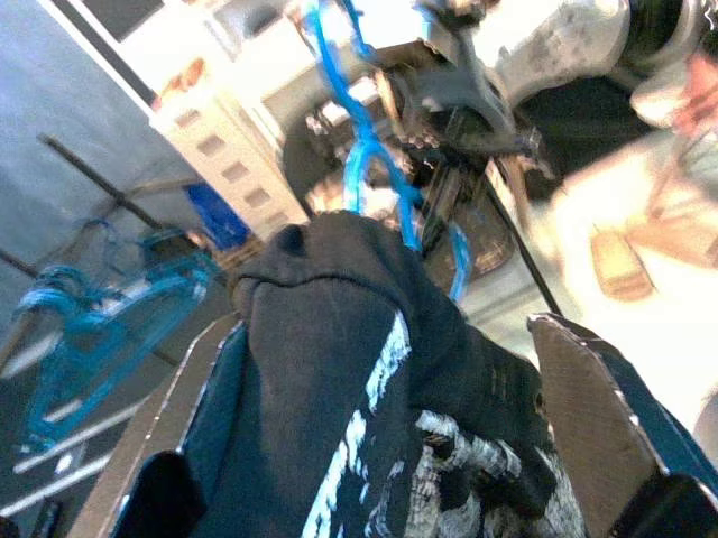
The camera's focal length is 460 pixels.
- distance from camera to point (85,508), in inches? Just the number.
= 2.5
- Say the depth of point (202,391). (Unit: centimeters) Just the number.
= 7.6
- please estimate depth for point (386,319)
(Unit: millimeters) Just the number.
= 118
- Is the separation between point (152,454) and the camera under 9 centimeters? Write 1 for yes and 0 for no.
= 1
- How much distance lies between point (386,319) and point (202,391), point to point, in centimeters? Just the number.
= 5.4
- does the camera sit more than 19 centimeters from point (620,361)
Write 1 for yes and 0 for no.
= 0
